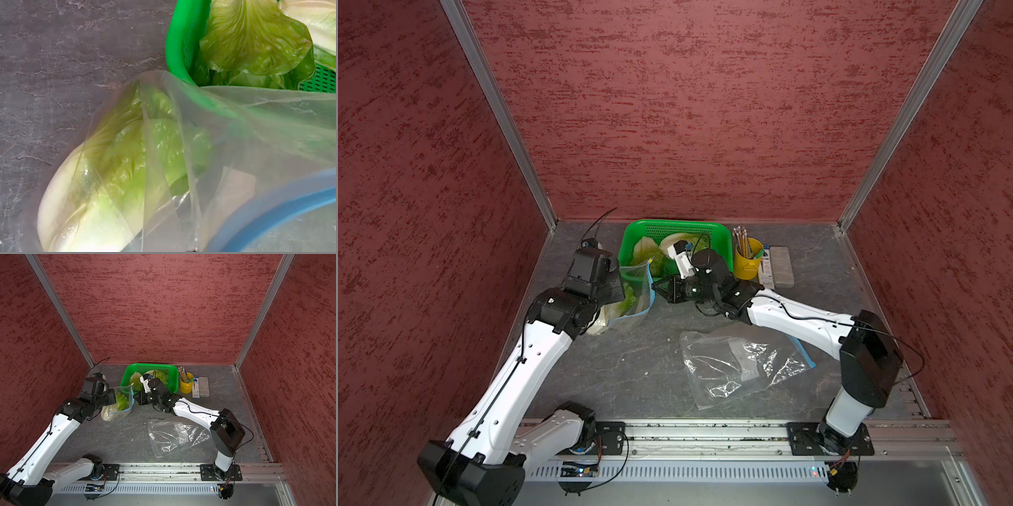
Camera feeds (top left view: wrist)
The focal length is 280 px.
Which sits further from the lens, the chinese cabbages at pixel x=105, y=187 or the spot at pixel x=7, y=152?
spot at pixel x=7, y=152
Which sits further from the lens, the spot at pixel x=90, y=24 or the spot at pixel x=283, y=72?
spot at pixel x=90, y=24
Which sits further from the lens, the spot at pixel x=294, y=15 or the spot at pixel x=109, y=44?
spot at pixel x=109, y=44
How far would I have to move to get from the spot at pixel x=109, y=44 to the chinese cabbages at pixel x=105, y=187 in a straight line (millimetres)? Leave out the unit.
195
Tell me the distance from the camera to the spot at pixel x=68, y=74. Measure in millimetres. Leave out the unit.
370
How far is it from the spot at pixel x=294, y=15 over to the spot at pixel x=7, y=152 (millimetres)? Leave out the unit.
374
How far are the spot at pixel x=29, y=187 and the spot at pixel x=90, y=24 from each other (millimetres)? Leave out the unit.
207
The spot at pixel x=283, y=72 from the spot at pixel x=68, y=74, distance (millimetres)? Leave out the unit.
263
